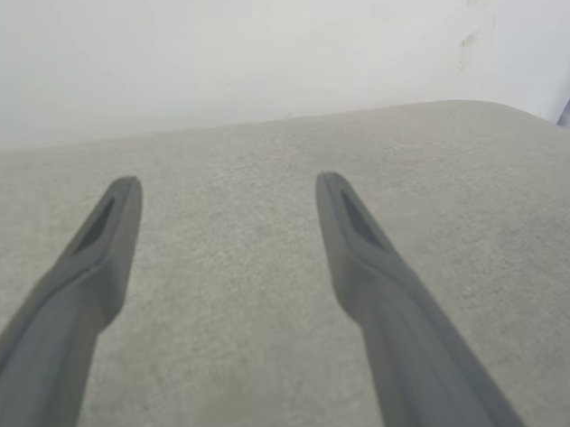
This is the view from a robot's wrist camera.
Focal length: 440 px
Q1. what depth is the spot at [226, 112] at
Measure in centimeters.
A1. 55.1

Q2. Give the depth of the spot at [511, 294] relative to the camera. Measure in centimeters.
A2. 25.6

Q3. I need to know: is the spot at [510, 170] nearer the camera than the spot at [163, 366] is?
A3. No

Q4. Is the spot at [238, 236] or the spot at [256, 190] the nearer one?
A4. spot at [238, 236]

Q5. Does the spot at [362, 176] sit beyond the 50 centimeters mark from the camera?
A5. No

Q6. How far off is the spot at [362, 176] from the spot at [510, 170], in centimeters?
A6. 14.6

Q7. Please estimate how far the spot at [163, 366] lies from the spot at [511, 294]. Measure in centimeters.
A7. 18.7

